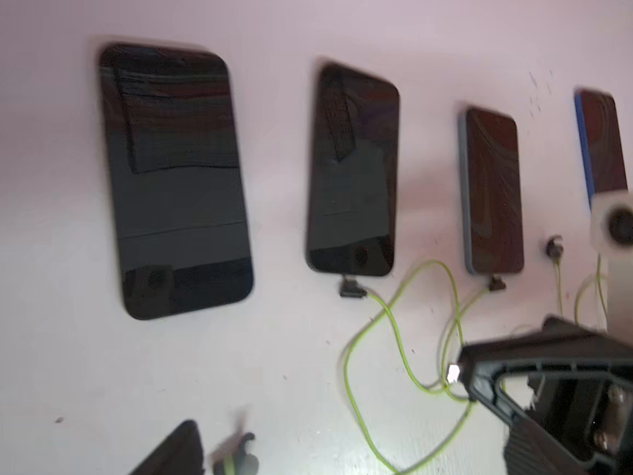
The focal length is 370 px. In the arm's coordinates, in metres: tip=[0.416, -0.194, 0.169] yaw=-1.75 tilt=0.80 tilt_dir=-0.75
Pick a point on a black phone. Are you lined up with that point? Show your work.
Black phone: at (491, 195)
Where the gripper would land, going straight down: (231, 364)
Offset right in the image ≈ 0.225 m
Offset up in the image ≈ 0.128 m
Image right, in the arm's axes = (cos(yaw), sin(yaw)) = (cos(-1.75), sin(-1.75)) = (-0.178, -0.984)
Image up, in the arm's axes = (-sin(yaw), cos(yaw)) = (0.984, -0.178)
Move = offset right × image right + offset up × image up = 0.225 × (-0.178, -0.984) + 0.128 × (0.984, -0.178) = (0.086, -0.244) m
New position = tip + move = (0.416, -0.194) + (0.086, -0.244) = (0.502, -0.438) m
Distance to move = √(0.086² + (-0.244)²) = 0.259 m
Lined up (within 0.02 m)? 0.259 ≥ 0.02, so no
